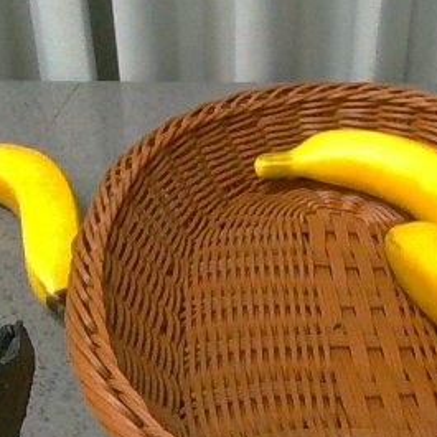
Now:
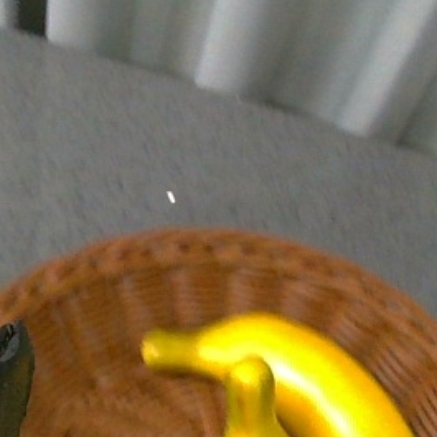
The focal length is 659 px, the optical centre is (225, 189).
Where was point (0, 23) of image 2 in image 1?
[85, 79]
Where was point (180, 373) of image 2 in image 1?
[286, 186]
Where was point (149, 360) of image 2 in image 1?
[261, 171]
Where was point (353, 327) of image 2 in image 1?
[393, 121]
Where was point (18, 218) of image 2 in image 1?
hidden
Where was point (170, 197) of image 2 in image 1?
hidden
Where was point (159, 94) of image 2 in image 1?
[212, 90]
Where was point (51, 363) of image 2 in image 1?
[198, 183]
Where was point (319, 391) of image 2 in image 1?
[381, 149]
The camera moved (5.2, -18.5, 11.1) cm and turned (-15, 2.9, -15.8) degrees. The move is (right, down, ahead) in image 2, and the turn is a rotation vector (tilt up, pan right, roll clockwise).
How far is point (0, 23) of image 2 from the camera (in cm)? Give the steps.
In image 1: (85, 79)
Lens distortion: small
With the camera's turn undone = (85, 79) rotated by (15, -2.9, 15.8) degrees = (100, -155)
Shift in y = -155 - 23 = -178 px
Pixels from centre = -155 - 189 = -344 px
Depth = (focal length * move down - pixels from centre * move ahead) / shift = (659 * (-18.5) - (-344) * 11.1) / (-178) = (-12191.5 - (-3818.4)) / (-178) = -8373.1 / (-178) = 47.0 cm
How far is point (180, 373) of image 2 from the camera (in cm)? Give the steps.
In image 1: (286, 186)
Lens distortion: small
With the camera's turn undone = (286, 186) rotated by (15, -2.9, 15.8) degrees = (277, 25)
Shift in y = 25 - 373 = -348 px
Pixels from centre = 25 - 189 = -164 px
Depth = (focal length * move down - pixels from centre * move ahead) / shift = (659 * (-18.5) - (-164) * 11.1) / (-348) = (-12191.5 - (-1820.4)) / (-348) = -10371.1 / (-348) = 29.8 cm
